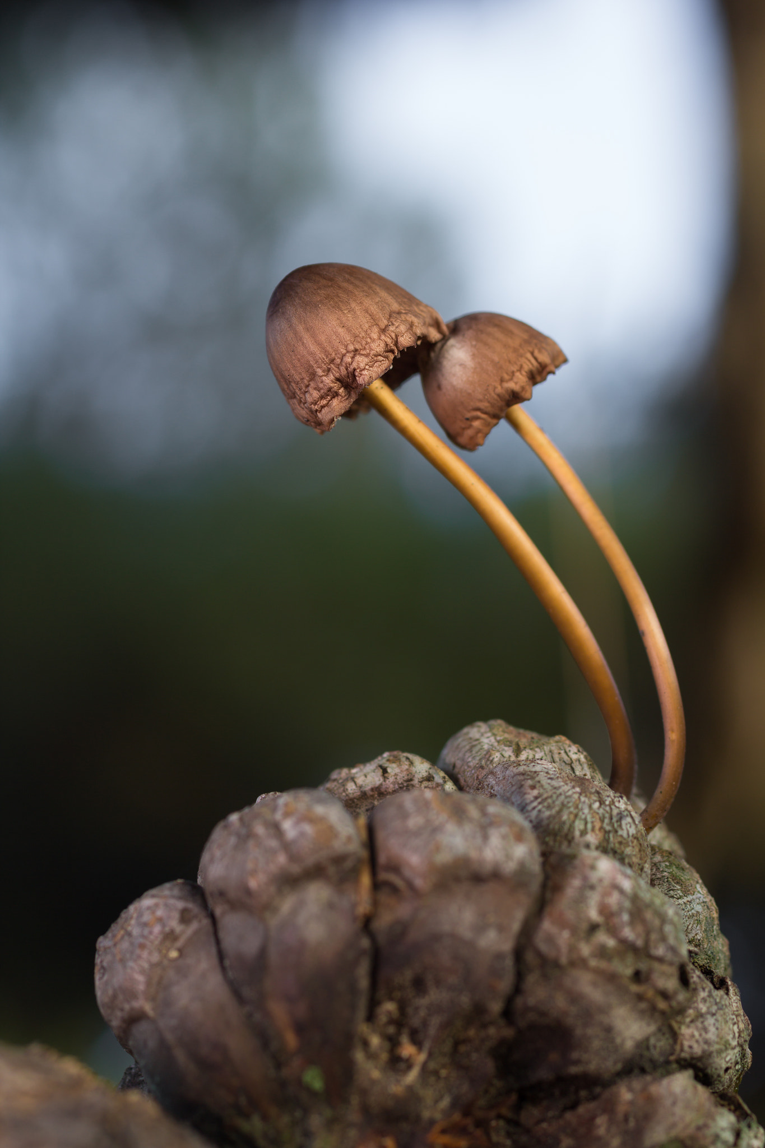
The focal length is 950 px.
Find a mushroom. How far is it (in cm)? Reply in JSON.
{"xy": [358, 360], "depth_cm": 6.8}
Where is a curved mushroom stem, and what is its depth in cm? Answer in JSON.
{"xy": [635, 606], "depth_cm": 7.7}
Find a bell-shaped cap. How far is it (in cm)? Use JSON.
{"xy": [342, 337], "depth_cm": 6.7}
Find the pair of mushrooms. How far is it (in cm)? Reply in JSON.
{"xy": [468, 401], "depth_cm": 7.5}
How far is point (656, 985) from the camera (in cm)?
5.1
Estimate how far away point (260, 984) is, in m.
0.050
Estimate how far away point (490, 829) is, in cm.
5.0
